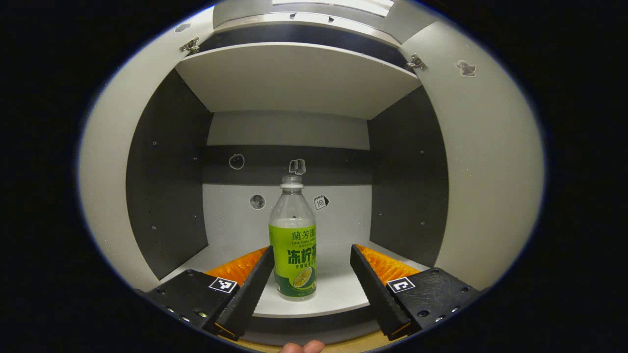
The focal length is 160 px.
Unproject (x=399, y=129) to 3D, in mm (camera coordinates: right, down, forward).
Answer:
(192, -134, 318)

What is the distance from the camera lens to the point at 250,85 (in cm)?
25.6

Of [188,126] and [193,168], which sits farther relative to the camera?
[193,168]

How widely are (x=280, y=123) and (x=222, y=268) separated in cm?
39.1

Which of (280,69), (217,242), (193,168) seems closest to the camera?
(280,69)

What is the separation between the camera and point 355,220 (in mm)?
439

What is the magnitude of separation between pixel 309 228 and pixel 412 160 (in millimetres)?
260

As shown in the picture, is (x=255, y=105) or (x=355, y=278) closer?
(x=355, y=278)

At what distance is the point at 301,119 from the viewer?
402 mm

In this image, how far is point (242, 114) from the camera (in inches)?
14.33

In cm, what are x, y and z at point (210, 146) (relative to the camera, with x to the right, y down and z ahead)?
(-28.3, -10.0, 34.4)

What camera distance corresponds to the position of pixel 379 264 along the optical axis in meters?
0.102

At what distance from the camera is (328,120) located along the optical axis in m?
0.421

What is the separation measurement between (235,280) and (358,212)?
0.406m

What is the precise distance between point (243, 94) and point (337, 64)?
0.731 feet

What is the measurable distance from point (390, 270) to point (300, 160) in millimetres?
350

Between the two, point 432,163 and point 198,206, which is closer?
point 432,163

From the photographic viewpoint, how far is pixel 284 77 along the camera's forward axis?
0.242 m

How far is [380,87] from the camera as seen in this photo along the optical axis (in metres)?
0.267

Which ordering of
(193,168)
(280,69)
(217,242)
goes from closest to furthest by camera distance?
(280,69) < (193,168) < (217,242)

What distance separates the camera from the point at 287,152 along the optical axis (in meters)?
0.393

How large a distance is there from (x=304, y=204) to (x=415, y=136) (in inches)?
10.51

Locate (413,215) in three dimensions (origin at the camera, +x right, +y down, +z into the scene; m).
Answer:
(0.199, 0.086, 0.279)
